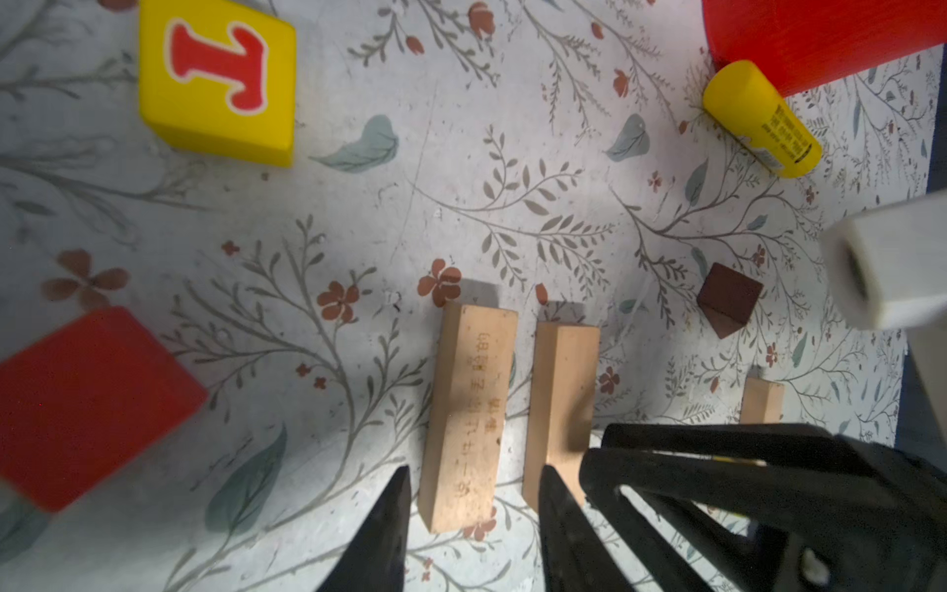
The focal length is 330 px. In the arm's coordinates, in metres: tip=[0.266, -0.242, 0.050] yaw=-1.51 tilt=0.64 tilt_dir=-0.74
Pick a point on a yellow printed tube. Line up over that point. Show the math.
Yellow printed tube: pixel (745, 103)
Going straight down, the gripper lands at: (438, 451)
Error right in the picture: about 0.171 m
Error up in the picture: about 0.144 m
Picture right, in the arm's axes = (cos(yaw), sin(yaw)) = (cos(-1.51), sin(-1.51)) = (0.061, -0.998)
Picture up, in the arm's axes = (-sin(yaw), cos(yaw)) = (0.998, 0.061)
Move = error right * picture right + error up * picture up = 0.171 * (0.061, -0.998) + 0.144 * (0.998, 0.061) = (0.154, -0.162) m
Goal = tip + move = (0.266, -0.242) + (0.154, -0.162) = (0.420, -0.404) m
Length of the move = sqrt(0.154^2 + (-0.162)^2) = 0.224 m
Lined up before the move (within 0.02 m)? 0.224 >= 0.02, so no
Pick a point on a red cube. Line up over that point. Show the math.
Red cube: pixel (96, 391)
Going straight down, the gripper lands at: (438, 451)
Error right in the picture: about -0.081 m
Error up in the picture: about 0.032 m
Picture right, in the arm's axes = (cos(yaw), sin(yaw)) = (cos(-1.51), sin(-1.51)) = (0.061, -0.998)
Picture up, in the arm's axes = (-sin(yaw), cos(yaw)) = (0.998, 0.061)
Move = error right * picture right + error up * picture up = -0.081 * (0.061, -0.998) + 0.032 * (0.998, 0.061) = (0.027, 0.083) m
Goal = tip + move = (0.266, -0.242) + (0.027, 0.083) = (0.293, -0.159) m
Length of the move = sqrt(0.027^2 + 0.083^2) = 0.087 m
Lined up before the move (within 0.02 m)? 0.087 >= 0.02, so no
